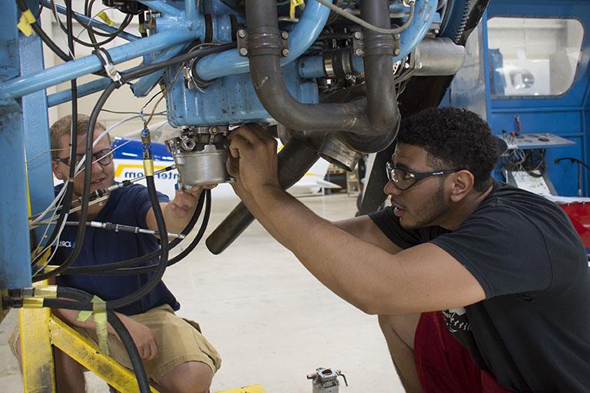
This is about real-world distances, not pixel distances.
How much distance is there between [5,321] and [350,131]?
3.19 meters

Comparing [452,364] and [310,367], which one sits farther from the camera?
[310,367]

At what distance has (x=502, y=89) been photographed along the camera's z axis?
339 centimetres

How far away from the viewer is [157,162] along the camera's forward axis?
5430 millimetres

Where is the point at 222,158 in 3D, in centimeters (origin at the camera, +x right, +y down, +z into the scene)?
(-14, -7, 106)

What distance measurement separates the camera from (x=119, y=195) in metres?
1.77

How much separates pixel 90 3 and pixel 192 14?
13.4 inches

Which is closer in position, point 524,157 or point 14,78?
point 14,78

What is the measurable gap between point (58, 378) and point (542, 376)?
135 centimetres

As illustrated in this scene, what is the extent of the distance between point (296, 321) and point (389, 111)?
7.70ft

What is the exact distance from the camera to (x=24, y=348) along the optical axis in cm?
139

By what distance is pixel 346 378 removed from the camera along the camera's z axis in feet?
7.63

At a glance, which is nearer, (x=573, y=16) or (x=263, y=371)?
(x=263, y=371)

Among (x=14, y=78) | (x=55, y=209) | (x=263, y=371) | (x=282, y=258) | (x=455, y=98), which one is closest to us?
(x=14, y=78)

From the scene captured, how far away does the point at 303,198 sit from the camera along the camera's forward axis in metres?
10.6

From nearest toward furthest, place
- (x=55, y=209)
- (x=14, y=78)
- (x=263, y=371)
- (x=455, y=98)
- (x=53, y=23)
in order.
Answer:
1. (x=14, y=78)
2. (x=55, y=209)
3. (x=263, y=371)
4. (x=455, y=98)
5. (x=53, y=23)

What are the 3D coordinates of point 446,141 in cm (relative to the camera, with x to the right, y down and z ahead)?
(35, -13, 127)

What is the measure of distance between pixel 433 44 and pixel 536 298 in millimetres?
590

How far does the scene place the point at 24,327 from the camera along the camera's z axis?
1.38 metres

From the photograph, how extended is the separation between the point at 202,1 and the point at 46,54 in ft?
26.3

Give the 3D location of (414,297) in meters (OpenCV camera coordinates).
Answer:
(0.22, 0.19, 1.03)

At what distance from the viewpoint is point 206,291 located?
3.76m

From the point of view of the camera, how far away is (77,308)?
0.97 metres
